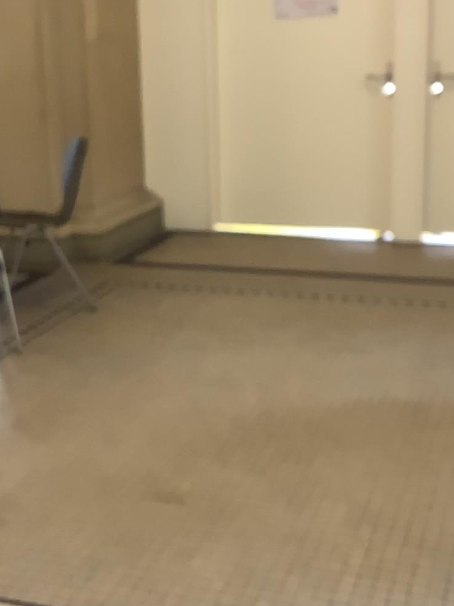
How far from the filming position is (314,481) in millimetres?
3077

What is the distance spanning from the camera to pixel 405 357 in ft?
13.6

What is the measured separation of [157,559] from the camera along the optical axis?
104 inches

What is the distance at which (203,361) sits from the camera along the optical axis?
418cm

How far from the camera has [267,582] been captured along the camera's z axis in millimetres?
2535

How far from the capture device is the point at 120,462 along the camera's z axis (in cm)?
323

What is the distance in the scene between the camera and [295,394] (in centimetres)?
380
